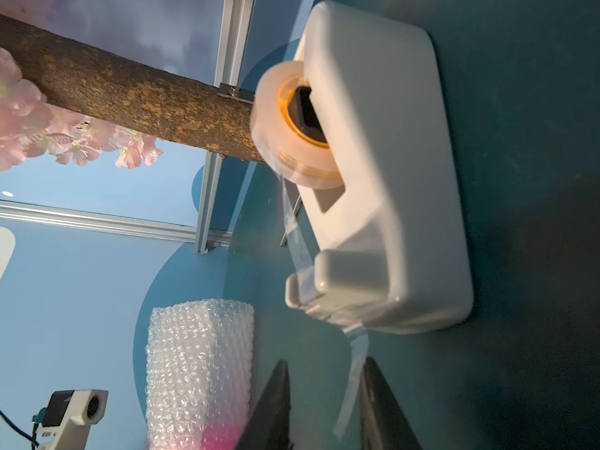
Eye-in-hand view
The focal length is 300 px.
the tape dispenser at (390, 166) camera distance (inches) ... 3.5
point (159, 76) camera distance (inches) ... 10.0
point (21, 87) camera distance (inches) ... 9.1
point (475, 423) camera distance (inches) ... 3.2
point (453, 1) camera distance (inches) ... 4.5
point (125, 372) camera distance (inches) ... 30.1
